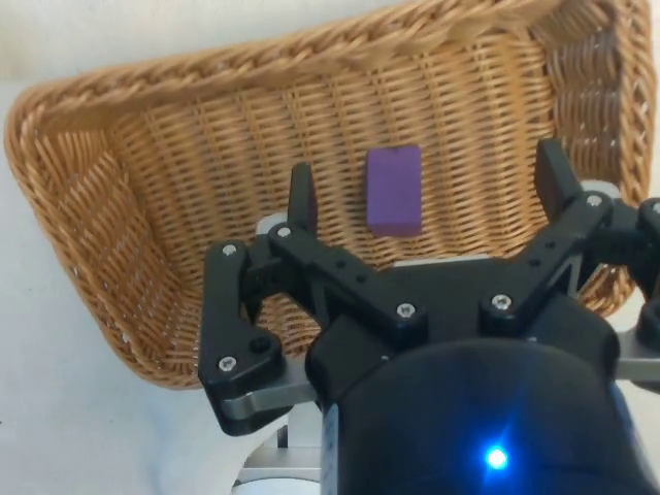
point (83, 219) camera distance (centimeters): 33.1
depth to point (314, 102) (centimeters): 33.8
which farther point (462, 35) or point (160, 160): point (160, 160)
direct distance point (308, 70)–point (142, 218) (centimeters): 13.8
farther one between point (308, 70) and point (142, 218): point (142, 218)
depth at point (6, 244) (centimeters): 39.9
